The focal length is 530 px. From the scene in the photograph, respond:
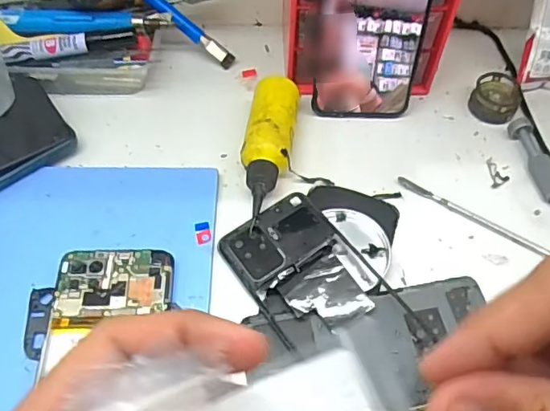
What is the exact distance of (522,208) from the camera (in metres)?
0.393

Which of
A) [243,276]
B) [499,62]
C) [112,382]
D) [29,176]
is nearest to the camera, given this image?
[112,382]

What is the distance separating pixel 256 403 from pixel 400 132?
12.67 inches

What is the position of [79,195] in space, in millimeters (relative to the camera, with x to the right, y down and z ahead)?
(-141, -7, 384)

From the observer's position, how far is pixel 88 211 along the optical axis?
375 mm

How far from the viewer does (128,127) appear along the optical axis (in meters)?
0.434

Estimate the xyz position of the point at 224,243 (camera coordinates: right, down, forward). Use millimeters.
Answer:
(-34, 26, 357)

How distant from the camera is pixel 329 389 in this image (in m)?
0.159

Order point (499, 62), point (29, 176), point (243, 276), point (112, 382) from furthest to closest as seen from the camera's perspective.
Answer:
point (499, 62)
point (29, 176)
point (243, 276)
point (112, 382)

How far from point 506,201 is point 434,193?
0.175ft

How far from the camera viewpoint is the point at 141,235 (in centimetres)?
36.6

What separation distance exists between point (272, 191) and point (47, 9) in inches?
9.84

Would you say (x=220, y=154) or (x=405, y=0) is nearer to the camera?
(x=405, y=0)

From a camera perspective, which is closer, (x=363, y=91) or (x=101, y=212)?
(x=101, y=212)

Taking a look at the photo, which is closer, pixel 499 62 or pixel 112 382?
pixel 112 382

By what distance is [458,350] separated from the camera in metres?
0.148

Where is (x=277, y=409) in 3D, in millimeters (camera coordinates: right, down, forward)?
(1, 61, 158)

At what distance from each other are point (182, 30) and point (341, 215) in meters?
0.219

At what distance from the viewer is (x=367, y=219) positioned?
0.374 meters

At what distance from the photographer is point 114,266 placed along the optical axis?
0.335 metres

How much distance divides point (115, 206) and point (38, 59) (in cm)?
14.5

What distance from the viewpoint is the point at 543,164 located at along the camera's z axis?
16.02 inches

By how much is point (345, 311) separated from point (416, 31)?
210 mm
